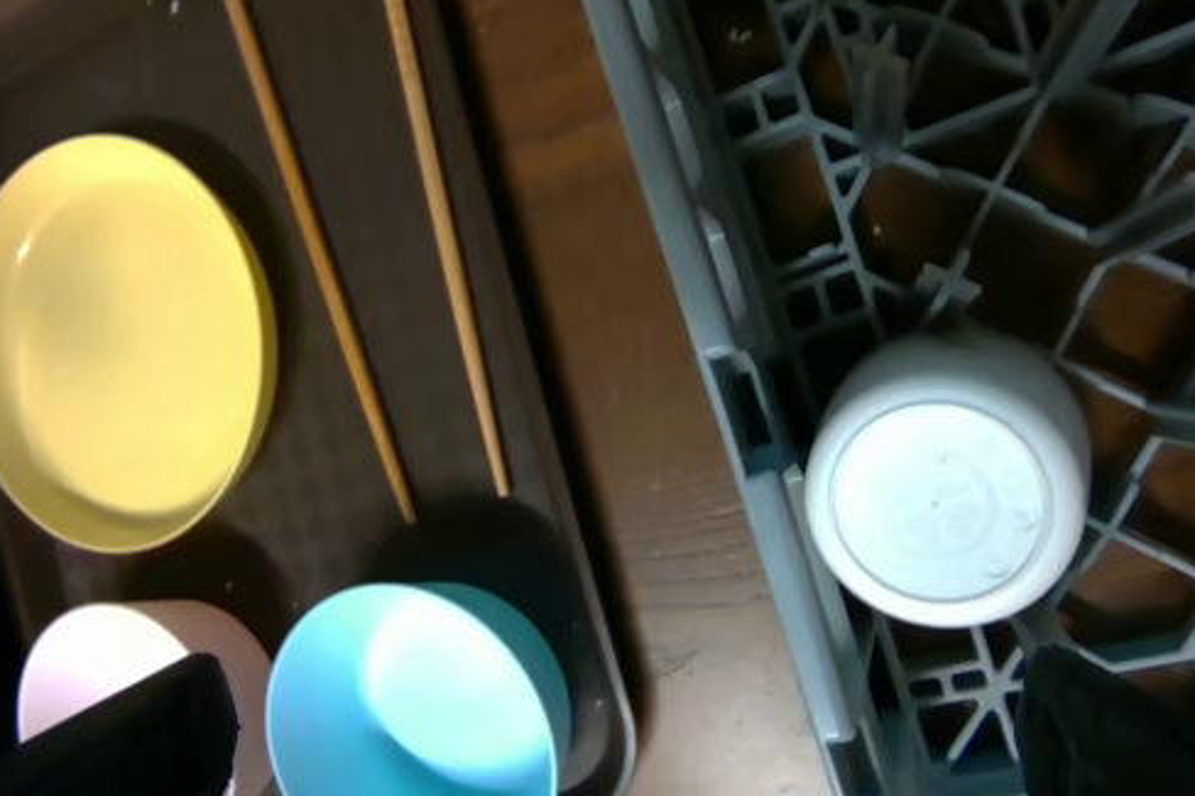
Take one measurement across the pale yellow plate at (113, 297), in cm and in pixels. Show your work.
Physical span: about 18.4 cm
Edge pixels: (115, 135), (115, 549)
Span in the image = 549 - 135 = 414 px
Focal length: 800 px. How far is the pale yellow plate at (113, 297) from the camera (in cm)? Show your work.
Depth = focal length * physical span / span in the image = 800 * 18.4 / 414 = 35.6 cm
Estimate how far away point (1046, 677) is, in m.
0.088
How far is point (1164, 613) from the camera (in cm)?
24.5
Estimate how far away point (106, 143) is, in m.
0.340
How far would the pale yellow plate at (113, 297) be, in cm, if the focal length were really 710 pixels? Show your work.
Depth = focal length * physical span / span in the image = 710 * 18.4 / 414 = 31.6 cm
